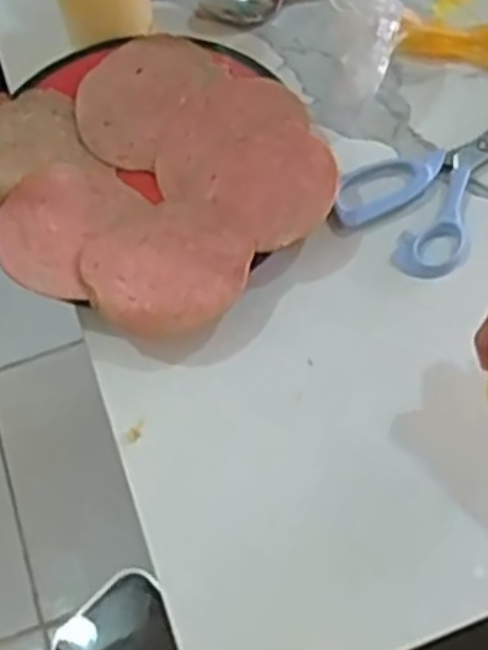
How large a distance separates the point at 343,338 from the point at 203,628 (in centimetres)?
17.7

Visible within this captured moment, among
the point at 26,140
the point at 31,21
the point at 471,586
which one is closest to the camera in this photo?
the point at 471,586

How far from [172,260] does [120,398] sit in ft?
0.29

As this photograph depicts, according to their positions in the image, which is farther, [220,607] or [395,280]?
[395,280]

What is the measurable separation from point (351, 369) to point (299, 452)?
5.7cm

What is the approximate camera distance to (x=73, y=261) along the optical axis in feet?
1.74

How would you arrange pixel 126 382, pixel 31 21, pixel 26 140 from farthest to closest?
pixel 31 21 > pixel 26 140 > pixel 126 382

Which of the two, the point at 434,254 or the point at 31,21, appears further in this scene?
the point at 31,21

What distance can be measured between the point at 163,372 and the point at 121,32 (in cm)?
25.4

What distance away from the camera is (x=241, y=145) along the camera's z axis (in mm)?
571

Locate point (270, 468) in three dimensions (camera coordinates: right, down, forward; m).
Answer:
(0.015, 0.079, 0.503)

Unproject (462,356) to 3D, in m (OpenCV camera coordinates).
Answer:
(0.126, 0.017, 0.514)

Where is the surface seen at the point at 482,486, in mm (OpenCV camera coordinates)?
(130, 86, 489)

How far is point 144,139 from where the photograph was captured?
59.5cm

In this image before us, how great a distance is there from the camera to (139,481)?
49.9 cm

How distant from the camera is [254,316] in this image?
1.766ft

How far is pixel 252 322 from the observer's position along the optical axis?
53.6 centimetres

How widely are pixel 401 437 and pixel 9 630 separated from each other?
977 mm

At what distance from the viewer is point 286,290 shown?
543mm

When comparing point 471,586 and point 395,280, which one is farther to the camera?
point 395,280

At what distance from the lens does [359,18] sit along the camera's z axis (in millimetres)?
546

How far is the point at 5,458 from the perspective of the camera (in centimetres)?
138.8

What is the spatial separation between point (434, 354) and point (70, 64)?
313mm
